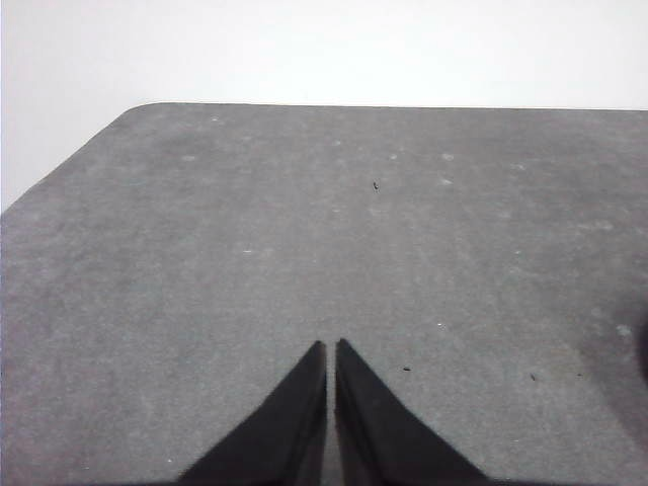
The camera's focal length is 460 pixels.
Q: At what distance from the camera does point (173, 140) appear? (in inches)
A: 22.8 in.
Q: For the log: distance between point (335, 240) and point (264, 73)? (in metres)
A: 0.399 m.
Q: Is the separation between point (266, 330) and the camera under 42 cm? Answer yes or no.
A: Yes.
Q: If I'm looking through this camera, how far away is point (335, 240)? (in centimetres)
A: 38.9 cm.
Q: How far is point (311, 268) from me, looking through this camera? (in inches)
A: 13.9 in.
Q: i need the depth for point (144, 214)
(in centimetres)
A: 42.0 cm.
